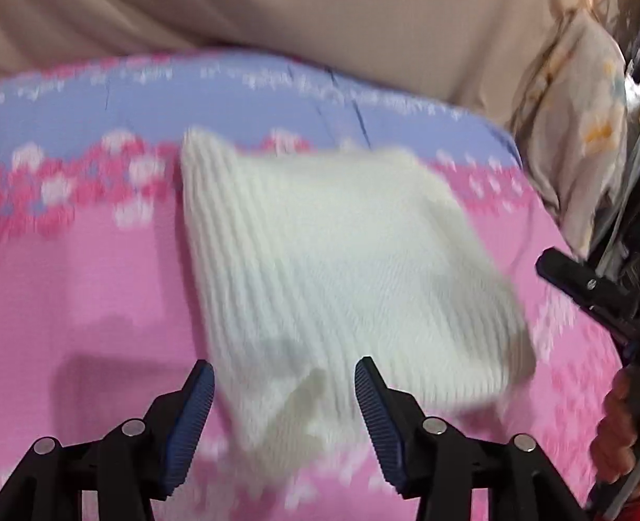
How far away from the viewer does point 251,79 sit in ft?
1.30

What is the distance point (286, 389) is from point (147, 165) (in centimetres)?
23.9

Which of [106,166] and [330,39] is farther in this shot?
[330,39]

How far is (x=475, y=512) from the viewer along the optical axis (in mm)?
185

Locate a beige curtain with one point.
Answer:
[284, 2]

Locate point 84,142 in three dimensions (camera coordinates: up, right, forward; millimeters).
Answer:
(128, -234, 250)

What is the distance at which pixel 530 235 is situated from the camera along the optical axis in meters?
0.50

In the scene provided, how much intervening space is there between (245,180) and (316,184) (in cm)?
5.4

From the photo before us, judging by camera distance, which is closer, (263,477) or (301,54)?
(263,477)

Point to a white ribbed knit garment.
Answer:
[336,264]

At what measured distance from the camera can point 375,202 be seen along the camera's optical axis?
0.25 metres

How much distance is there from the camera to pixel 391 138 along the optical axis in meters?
0.47

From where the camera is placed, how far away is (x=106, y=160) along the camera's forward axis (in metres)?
0.25

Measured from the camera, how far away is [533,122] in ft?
2.07

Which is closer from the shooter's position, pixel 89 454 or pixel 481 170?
pixel 89 454

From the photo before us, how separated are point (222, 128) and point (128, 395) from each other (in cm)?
29.1

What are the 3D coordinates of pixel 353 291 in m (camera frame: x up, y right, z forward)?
(-0.019, 0.021, 0.199)

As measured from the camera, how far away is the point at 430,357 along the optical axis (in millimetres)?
190

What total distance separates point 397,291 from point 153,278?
168 mm

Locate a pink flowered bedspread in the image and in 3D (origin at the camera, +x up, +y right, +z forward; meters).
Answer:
(22,306), at (-0.028, -0.202, 0.150)
